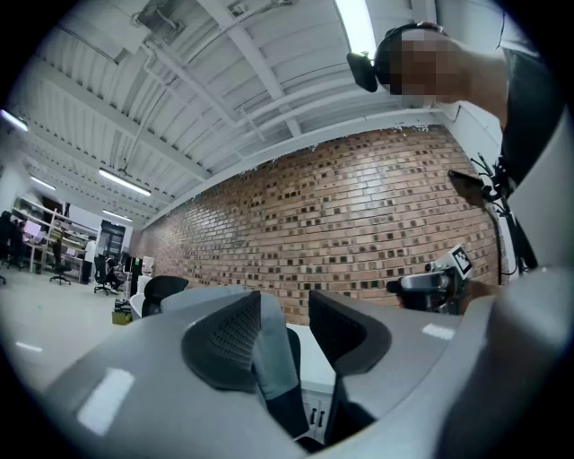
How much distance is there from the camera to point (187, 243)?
181.4 cm

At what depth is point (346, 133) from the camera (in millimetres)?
1154

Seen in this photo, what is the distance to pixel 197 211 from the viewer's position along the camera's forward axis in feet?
6.409

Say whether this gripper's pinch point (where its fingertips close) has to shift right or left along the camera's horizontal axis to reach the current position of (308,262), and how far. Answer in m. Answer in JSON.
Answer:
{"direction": "right", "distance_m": 0.147}

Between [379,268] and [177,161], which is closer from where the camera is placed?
[379,268]

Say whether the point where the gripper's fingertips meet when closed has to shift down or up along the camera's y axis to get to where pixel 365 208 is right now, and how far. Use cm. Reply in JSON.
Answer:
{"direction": "up", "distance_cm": 19.9}

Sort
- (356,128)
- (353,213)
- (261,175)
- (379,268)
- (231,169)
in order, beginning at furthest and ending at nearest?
(231,169) > (261,175) > (356,128) > (353,213) > (379,268)

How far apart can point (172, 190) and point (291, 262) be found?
3.451 metres

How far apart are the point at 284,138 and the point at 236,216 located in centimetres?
121.1

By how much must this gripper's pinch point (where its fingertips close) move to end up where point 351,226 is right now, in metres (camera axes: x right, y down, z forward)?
(0.446, -0.066, 0.819)

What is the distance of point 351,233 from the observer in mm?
915

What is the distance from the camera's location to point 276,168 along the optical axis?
1433 mm

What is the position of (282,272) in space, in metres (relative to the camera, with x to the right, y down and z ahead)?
(-0.048, 0.357, 1.048)

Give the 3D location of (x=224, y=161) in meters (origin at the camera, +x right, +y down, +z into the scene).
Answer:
(-1.079, -1.133, 2.061)

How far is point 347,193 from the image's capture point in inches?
39.76

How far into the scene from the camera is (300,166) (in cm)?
129.5

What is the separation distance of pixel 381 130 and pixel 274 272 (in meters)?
1.709

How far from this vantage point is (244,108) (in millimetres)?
1236

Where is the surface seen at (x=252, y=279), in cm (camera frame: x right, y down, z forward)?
(-31.7, 45.6, 114.7)

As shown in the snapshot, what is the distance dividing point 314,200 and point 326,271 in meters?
0.577

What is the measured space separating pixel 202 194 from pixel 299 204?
1.823 metres

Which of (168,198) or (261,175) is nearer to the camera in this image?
(261,175)

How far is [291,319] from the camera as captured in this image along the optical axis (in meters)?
0.904

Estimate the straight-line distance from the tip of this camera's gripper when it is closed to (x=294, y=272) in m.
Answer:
0.943

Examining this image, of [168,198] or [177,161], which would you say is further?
[168,198]

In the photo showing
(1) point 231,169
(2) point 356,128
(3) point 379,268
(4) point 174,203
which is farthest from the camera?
(4) point 174,203

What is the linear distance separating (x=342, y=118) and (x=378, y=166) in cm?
94.7
